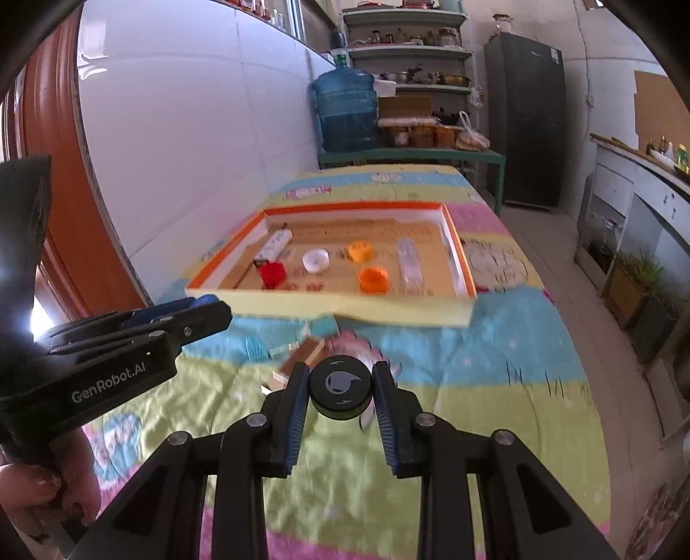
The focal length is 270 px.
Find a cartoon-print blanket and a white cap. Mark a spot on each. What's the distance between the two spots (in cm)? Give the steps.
Cartoon-print blanket: at (511, 370), depth ≈ 17.8 cm
White cap: at (315, 259), depth ≈ 31.2 cm
Gap across the image ≈ 20.0 cm
Depth gap = 31.2 − 17.8 = 13.4 cm
Straight-line distance = √(gap across the image² + depth gap²) = √(20.0² + 13.4²) = 24.1 cm
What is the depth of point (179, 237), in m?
0.363
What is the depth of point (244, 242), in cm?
38.1
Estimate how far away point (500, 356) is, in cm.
19.1
